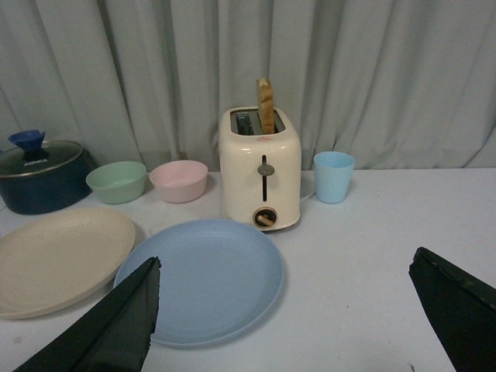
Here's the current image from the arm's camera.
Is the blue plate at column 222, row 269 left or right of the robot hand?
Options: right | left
left

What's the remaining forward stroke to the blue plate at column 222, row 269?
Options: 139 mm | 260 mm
260 mm

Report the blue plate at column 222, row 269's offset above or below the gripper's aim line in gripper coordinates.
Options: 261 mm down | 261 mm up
261 mm down

